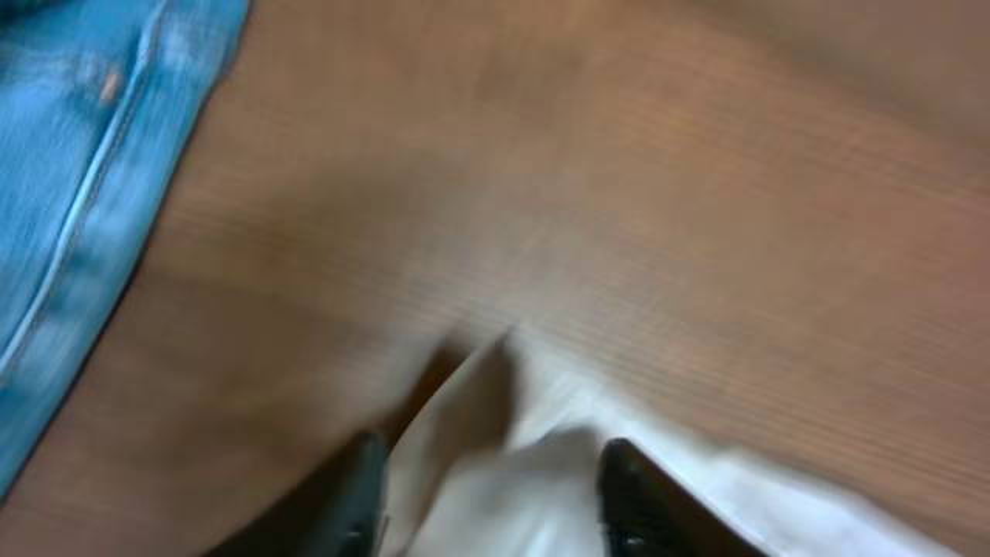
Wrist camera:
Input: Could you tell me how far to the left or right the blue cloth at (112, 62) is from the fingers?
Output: 104 mm left to line up with the blue cloth at (112, 62).
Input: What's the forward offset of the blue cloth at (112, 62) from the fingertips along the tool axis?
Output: About 76 mm, forward only.
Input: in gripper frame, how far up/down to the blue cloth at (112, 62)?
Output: In the gripper's frame, the vertical correction needed to align with the blue cloth at (112, 62) is 66 mm up.
